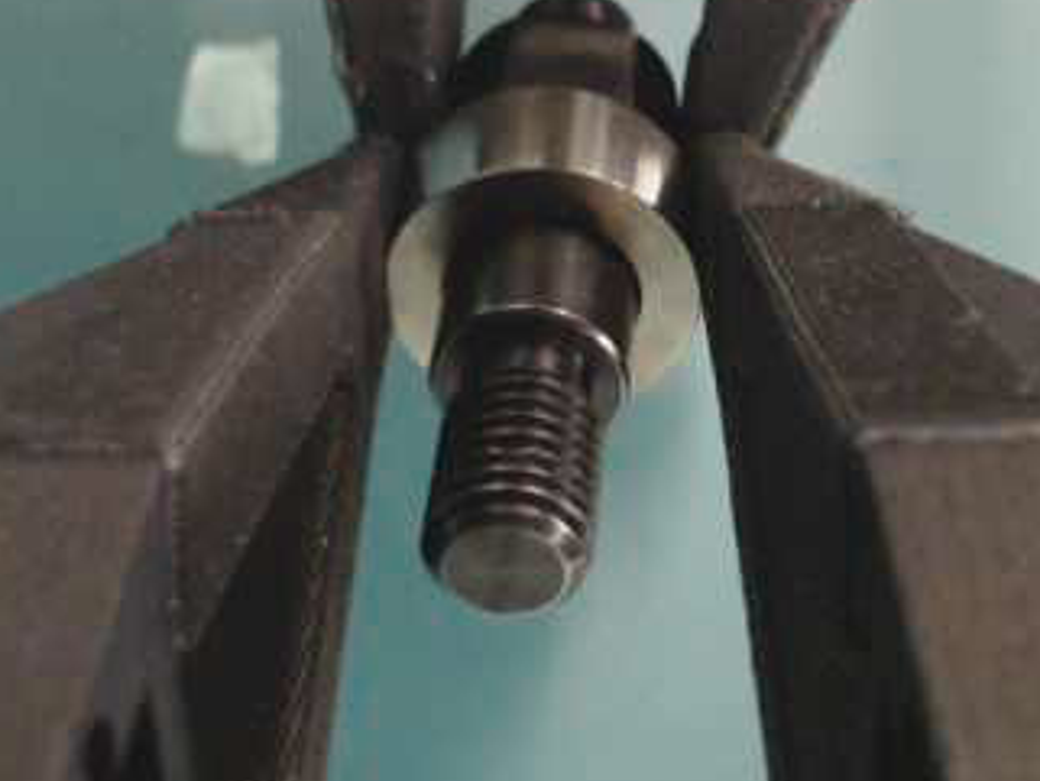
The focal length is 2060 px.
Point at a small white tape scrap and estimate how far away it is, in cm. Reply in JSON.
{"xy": [231, 76], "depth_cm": 24.4}
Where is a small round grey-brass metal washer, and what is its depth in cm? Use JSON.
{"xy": [549, 153], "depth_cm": 15.6}
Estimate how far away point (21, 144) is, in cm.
23.3
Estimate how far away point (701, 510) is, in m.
0.232
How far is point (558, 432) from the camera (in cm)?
14.5
